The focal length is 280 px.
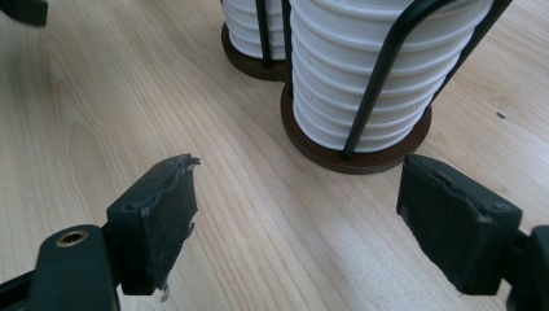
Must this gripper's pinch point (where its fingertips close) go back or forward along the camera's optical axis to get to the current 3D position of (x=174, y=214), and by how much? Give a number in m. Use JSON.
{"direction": "back", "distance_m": 0.034}

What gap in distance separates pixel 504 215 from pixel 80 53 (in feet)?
1.120

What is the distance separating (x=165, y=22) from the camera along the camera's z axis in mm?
288

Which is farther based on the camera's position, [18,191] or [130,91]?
[130,91]

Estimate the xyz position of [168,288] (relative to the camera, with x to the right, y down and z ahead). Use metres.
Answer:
(-0.062, 0.079, 0.166)

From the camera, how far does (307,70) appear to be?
147 mm

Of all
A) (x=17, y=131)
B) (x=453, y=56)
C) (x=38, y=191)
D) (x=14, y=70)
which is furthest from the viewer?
(x=14, y=70)

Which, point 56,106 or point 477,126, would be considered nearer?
point 477,126

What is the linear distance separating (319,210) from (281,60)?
0.126 m

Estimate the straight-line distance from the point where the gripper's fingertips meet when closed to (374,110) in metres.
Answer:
0.061

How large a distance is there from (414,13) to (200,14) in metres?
0.257

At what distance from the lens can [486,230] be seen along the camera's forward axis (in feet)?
0.206

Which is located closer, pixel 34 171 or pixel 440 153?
pixel 440 153

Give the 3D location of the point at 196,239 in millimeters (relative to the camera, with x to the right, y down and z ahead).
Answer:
(-50, 53, 179)

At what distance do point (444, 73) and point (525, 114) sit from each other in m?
0.121

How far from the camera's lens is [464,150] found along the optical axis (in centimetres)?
19.3

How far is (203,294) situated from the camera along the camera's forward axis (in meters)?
0.163

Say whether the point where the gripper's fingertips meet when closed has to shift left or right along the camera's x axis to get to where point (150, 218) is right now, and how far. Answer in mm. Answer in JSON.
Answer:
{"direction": "left", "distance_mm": 37}

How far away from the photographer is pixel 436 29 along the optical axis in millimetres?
105

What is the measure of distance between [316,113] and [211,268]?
0.113 m

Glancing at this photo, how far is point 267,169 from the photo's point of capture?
198 millimetres

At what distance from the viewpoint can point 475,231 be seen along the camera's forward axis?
6.5 cm

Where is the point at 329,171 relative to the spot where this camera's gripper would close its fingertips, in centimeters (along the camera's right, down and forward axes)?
(2.9, 0.5, 8.2)

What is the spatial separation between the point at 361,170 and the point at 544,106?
14.9 centimetres

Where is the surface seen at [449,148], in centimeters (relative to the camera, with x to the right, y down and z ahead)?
(12.2, -0.5, 19.5)

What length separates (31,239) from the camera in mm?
188

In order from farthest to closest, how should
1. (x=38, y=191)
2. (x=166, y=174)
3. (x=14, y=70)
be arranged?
(x=14, y=70), (x=38, y=191), (x=166, y=174)
